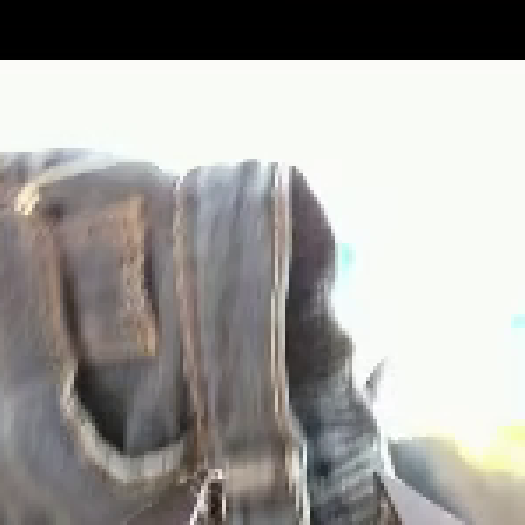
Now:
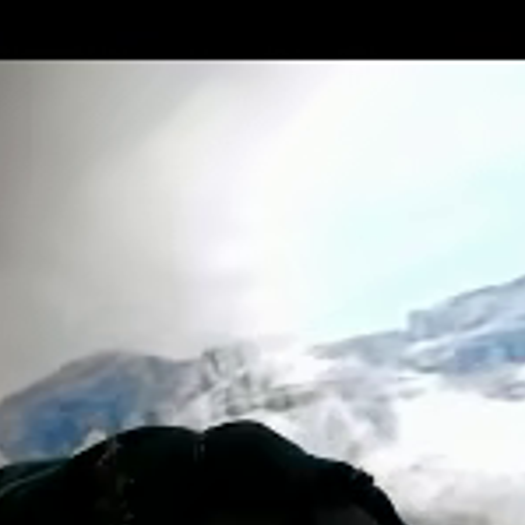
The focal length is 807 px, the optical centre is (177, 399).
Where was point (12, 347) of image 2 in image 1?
out of view
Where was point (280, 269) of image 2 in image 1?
out of view
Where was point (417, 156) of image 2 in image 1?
out of view
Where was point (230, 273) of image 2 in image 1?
out of view
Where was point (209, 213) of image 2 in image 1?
out of view
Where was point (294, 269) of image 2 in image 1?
out of view
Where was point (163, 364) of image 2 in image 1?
out of view
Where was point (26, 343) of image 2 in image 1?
out of view
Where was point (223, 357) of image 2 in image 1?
out of view
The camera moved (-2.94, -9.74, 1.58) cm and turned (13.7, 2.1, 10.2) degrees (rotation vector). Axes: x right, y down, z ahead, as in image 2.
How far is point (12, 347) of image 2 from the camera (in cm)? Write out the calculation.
Same point in image 1: out of view, so can't triangulate
Estimated depth ~ 42.0 cm
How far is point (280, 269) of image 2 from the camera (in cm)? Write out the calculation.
Same point in image 1: out of view, so can't triangulate
Estimated depth ~ 34.6 cm
